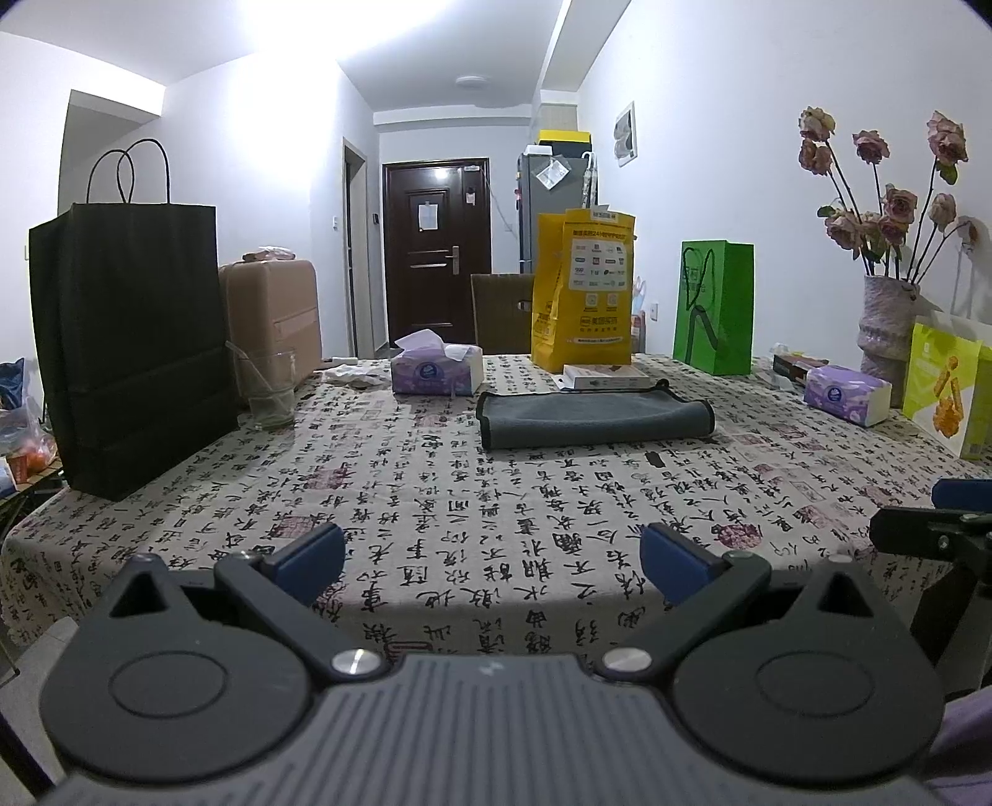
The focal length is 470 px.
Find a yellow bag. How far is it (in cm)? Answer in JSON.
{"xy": [583, 273], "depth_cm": 79.2}
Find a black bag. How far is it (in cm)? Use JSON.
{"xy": [125, 286], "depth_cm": 37.5}
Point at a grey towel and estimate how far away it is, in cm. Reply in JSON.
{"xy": [566, 418], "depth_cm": 57.5}
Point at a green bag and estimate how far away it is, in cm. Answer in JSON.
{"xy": [714, 323], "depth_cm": 83.5}
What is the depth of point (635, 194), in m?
2.331
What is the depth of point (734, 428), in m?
0.568
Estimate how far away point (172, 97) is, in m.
2.290
